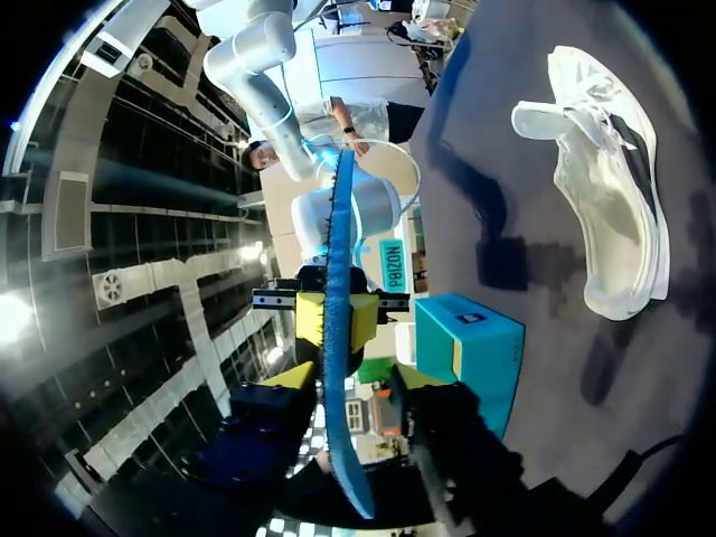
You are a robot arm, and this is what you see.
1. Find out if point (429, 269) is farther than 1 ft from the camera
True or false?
true
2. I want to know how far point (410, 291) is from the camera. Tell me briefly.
Looks like 5.9 ft.
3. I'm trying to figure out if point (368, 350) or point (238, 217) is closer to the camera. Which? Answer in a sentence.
The nearer one is point (368, 350).
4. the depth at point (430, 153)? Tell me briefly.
Somewhere near 2.4 ft.
